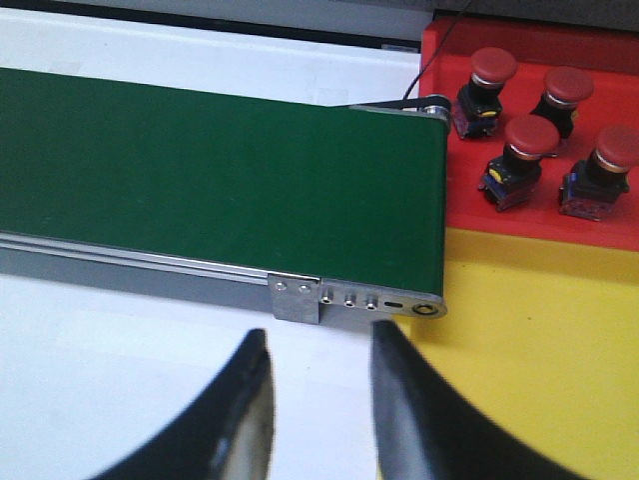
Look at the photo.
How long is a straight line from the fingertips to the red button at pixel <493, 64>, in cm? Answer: 36.4cm
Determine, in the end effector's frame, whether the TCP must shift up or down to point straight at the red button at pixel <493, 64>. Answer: Up
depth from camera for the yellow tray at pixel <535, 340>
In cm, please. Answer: 35.8cm
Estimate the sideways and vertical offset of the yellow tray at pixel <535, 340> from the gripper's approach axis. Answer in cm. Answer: Right: 15.4cm; down: 13.0cm
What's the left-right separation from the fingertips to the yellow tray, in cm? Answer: Right: 15.4cm
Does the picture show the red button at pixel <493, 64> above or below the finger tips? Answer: Above
